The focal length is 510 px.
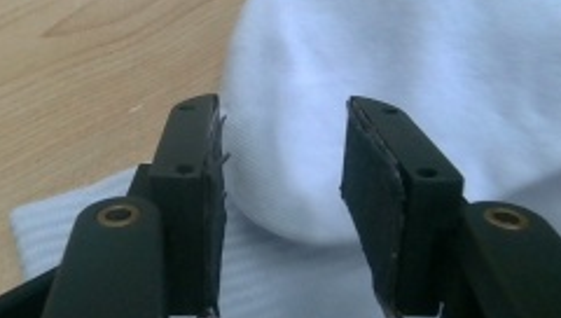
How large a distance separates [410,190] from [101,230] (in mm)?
46

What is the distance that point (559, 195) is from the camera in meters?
0.126

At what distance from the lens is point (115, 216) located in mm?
76

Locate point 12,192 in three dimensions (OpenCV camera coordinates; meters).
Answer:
(-0.071, 0.009, 0.129)

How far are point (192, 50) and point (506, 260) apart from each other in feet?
0.357

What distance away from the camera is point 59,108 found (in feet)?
0.456

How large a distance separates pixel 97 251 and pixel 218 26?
102 millimetres

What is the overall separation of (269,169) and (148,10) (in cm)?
6.9

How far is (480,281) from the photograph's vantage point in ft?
0.225

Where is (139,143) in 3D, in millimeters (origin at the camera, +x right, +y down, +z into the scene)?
(-39, -4, 137)

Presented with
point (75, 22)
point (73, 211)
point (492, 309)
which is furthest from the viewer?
point (75, 22)

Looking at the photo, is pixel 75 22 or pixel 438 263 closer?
pixel 438 263

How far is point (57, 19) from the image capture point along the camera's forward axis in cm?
15.0

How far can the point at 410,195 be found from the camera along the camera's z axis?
78mm

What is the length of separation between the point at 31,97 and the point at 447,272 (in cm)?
11.9

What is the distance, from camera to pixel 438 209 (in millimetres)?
79

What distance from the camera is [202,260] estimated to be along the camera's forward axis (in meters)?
0.081

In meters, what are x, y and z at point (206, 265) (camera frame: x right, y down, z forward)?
(-0.012, 0.017, 0.082)

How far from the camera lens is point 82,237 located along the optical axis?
69mm

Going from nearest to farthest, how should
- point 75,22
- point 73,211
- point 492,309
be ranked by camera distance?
point 492,309 < point 73,211 < point 75,22

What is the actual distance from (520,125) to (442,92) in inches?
0.79

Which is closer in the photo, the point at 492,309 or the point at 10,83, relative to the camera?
the point at 492,309
